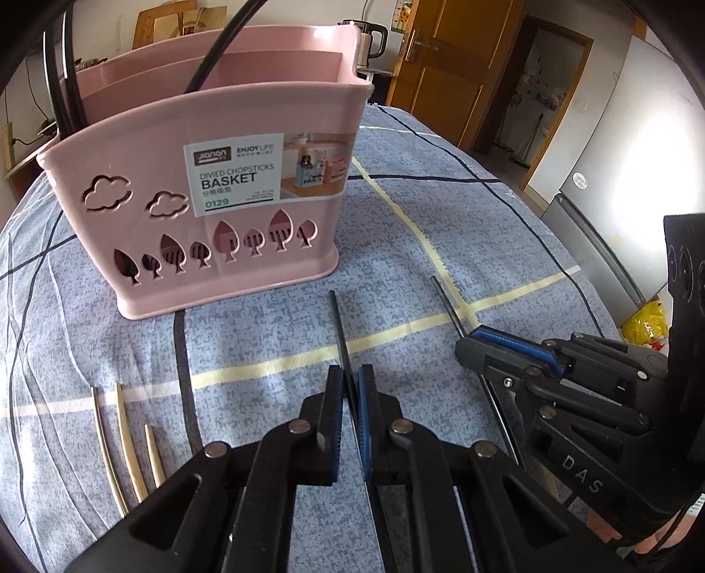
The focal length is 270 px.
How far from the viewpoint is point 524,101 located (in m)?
2.05

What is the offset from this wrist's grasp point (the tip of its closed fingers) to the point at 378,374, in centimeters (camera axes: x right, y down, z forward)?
(1.5, 0.0, 0.0)

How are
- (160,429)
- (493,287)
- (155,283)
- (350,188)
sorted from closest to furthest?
(160,429)
(155,283)
(493,287)
(350,188)

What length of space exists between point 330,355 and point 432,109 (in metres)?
1.51

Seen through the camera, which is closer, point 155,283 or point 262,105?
point 262,105

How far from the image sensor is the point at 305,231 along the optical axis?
0.441 ft

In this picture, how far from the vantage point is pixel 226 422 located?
104 mm

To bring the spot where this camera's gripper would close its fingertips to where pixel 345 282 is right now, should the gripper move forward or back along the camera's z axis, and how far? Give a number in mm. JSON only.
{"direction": "forward", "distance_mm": 29}

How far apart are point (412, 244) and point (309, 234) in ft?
0.28

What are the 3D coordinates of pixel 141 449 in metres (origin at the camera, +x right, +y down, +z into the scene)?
(-0.096, 0.068, 0.084)

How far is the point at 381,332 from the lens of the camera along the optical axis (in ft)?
0.47

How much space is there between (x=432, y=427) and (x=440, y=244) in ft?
0.43

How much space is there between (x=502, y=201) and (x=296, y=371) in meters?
0.29

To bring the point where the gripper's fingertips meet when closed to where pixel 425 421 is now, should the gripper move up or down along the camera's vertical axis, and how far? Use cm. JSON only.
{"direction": "down", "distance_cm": 2.3}

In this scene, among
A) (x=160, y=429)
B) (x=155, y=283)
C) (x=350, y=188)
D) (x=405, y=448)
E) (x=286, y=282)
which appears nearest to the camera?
(x=405, y=448)

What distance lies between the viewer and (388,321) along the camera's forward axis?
149 millimetres

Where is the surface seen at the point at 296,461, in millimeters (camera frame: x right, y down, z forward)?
(-15, 46, 69)

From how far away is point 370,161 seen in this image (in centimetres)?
25.6

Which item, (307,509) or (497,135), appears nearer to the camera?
(307,509)

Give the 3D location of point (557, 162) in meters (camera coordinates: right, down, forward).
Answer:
(1.969, -1.330, 1.727)

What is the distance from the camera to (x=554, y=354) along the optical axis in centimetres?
10.8

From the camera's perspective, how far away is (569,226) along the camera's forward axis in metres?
0.65

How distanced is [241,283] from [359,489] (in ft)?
0.39

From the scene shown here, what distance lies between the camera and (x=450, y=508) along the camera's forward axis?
46 mm

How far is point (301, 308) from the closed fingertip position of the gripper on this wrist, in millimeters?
43

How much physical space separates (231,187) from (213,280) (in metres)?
0.06

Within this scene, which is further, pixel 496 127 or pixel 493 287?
pixel 496 127
